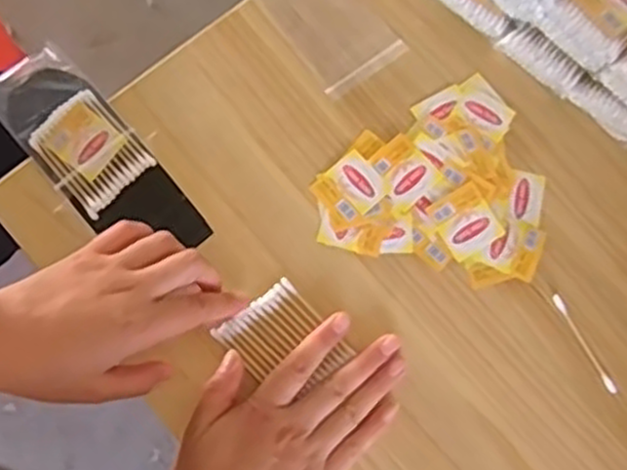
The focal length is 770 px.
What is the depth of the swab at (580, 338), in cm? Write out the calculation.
Edge pixels: (552, 294), (616, 395)
Real size ≈ 8.0 cm
Apparent size = √((616 − 552)² + (395 − 294)²) = 120 px
Depth = focal length × real size ÷ apparent size = 770 × 8.0 ÷ 120 = 51.3 cm
